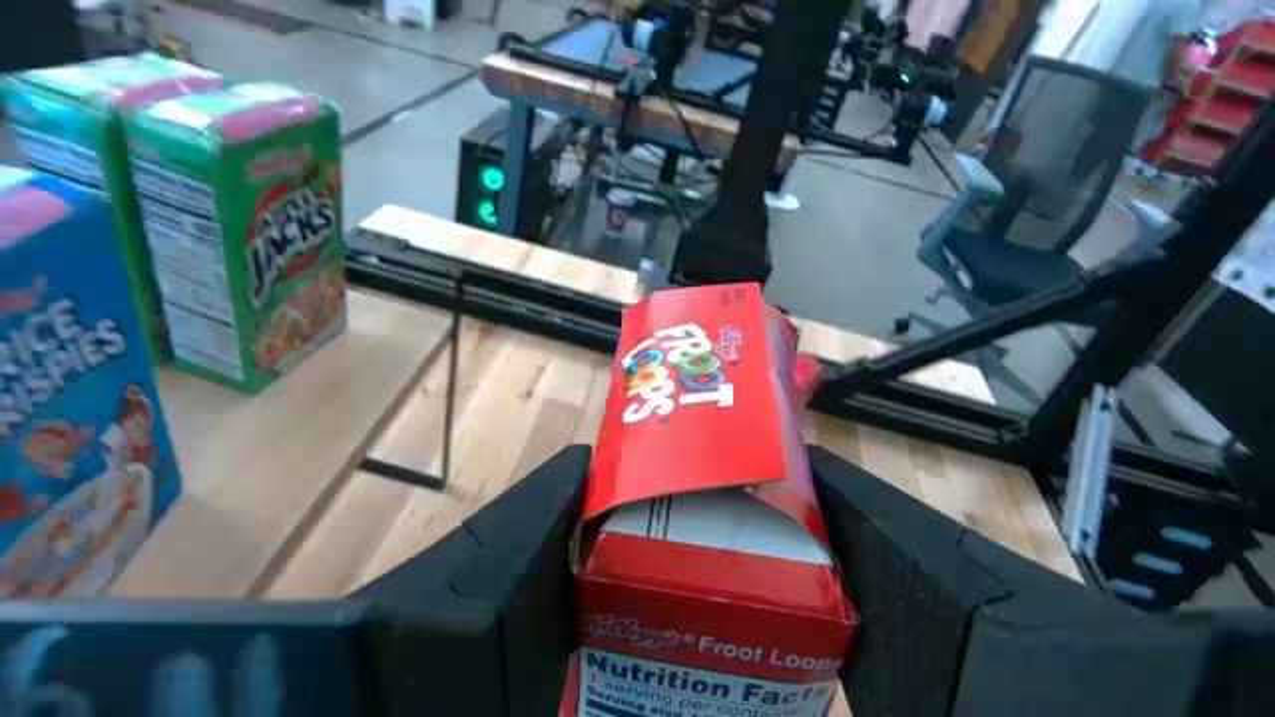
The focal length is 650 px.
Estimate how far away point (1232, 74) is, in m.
4.602
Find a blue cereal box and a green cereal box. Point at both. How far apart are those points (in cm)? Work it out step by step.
Blue cereal box: pixel (90, 484), depth ≈ 20.0 cm
Green cereal box: pixel (236, 146), depth ≈ 24.4 cm
Gap in the image plane ≈ 12.2 cm
Depth gap = 24.4 − 20.0 = 4.4 cm
Distance = √(gap in the image plane² + depth gap²) = √(12.2² + 4.4²) = 13.0 cm
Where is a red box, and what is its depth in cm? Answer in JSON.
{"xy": [720, 620], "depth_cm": 7.9}
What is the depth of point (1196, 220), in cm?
49.6
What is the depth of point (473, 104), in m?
3.959
